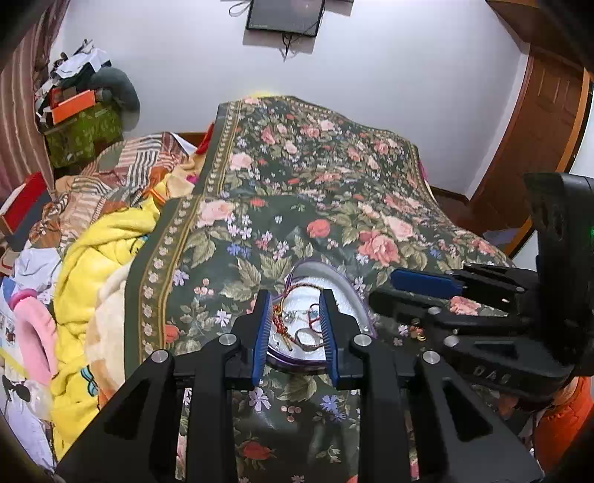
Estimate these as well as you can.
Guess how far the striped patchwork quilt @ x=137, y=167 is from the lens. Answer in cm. About 64.1 cm from the camera.
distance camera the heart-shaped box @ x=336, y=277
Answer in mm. Its depth is about 208 mm.
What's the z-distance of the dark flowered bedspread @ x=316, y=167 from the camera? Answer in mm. It's roughly 543 mm from the lens.
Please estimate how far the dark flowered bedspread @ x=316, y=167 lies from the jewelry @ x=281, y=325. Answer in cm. Roughly 45.1 cm in a straight line.
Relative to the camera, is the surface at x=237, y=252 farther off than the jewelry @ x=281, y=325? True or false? true
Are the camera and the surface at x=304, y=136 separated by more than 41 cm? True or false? true
